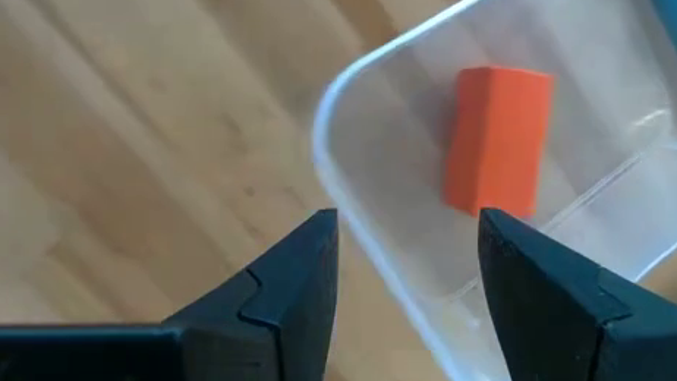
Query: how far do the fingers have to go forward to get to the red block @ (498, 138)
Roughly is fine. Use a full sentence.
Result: Along the gripper's pointing direction, the red block @ (498, 138) lies ahead of the fingertips by 9 centimeters.
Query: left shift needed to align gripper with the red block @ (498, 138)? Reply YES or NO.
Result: NO
